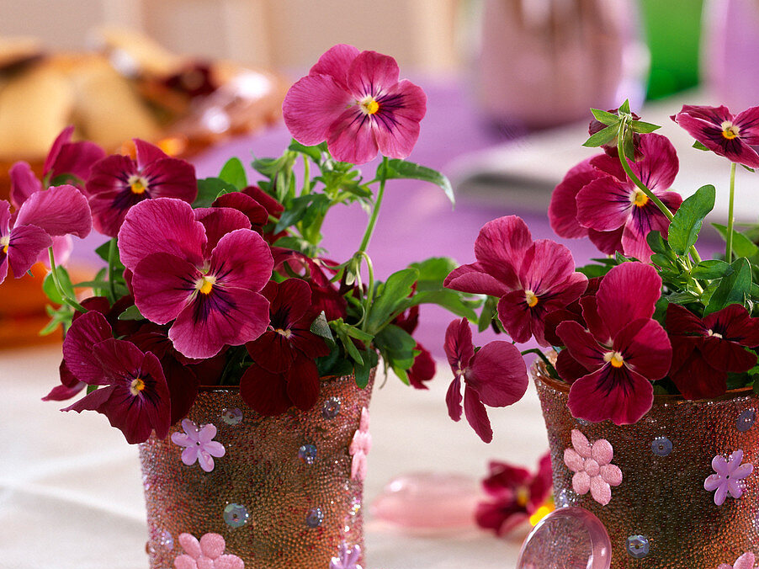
The distance between the camera and the textured beaded vase at 682,513 comes out to 53 cm.
The range from the camera to the spot at 730,353 is 50 cm.
Measured point to point, the spot at 730,353 and the textured beaded vase at 682,513 are 6 cm apart.
The magenta pansy flower at 618,348 and the spot at 653,212 sit about 6 cm from each other.
From where the picture was taken, the magenta pansy flower at 618,348 is about 49 cm away.
